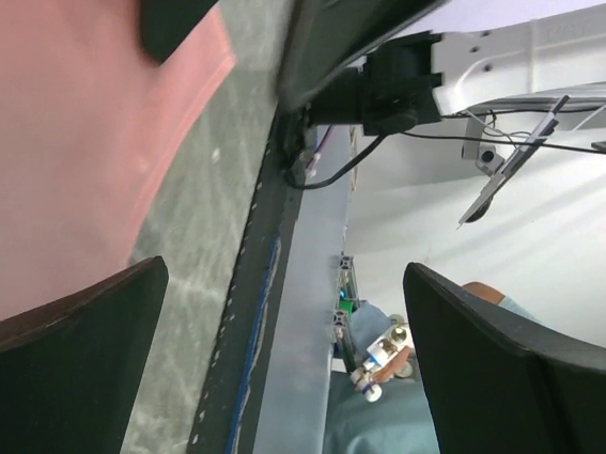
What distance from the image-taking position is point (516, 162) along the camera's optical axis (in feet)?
2.329

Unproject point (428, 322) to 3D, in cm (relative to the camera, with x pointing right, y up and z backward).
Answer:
(3.6, -2.8, -12.2)

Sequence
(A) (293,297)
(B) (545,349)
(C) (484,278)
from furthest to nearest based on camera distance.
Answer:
1. (C) (484,278)
2. (A) (293,297)
3. (B) (545,349)

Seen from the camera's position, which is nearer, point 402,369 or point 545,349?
point 545,349

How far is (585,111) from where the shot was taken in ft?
2.355

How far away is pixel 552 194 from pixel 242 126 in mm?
1109

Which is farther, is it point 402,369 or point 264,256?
point 402,369

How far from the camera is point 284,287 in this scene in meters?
0.433

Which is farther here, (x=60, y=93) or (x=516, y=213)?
(x=516, y=213)

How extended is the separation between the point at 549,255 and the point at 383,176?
64.1cm

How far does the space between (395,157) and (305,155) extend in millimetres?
696

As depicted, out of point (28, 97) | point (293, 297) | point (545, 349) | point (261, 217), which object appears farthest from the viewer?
point (293, 297)

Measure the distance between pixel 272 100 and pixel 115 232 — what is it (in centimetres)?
24.1

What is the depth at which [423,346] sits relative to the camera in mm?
125

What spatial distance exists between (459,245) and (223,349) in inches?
47.79

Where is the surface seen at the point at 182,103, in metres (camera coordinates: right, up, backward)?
(-0.063, 0.065, -0.216)

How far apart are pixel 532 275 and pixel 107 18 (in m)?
1.561

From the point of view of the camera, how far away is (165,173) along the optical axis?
214 mm

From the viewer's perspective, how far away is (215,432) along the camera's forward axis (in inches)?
11.24

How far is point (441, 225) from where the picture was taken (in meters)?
1.309

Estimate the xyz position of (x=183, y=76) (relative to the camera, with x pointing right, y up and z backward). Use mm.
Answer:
(-63, 79, -216)

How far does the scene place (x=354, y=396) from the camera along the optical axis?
38.41 inches

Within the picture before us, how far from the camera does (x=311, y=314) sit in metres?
0.590
